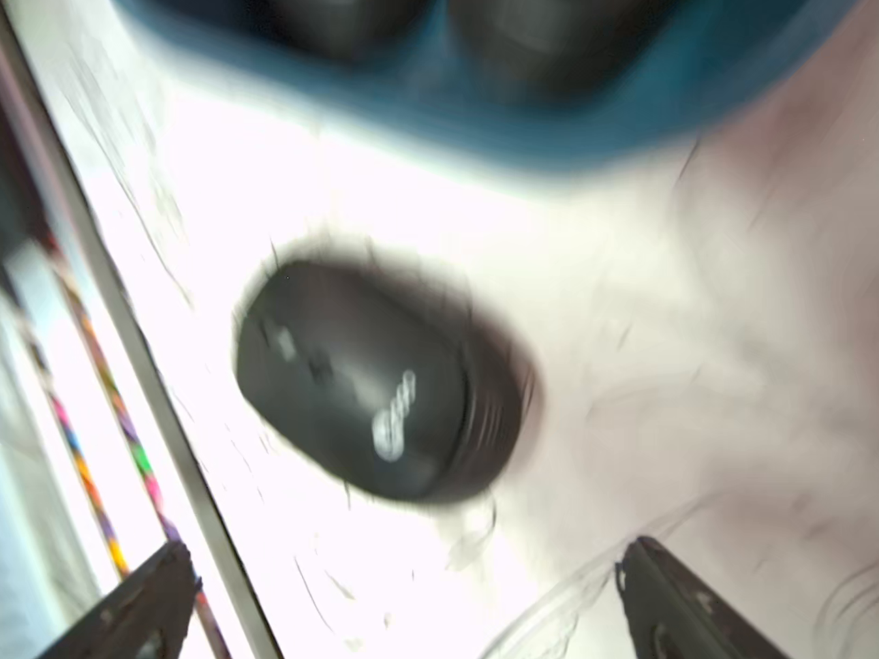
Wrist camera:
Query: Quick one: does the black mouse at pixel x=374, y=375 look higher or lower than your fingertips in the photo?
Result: higher
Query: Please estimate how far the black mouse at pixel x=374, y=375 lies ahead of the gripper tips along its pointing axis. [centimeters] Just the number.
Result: 4.4
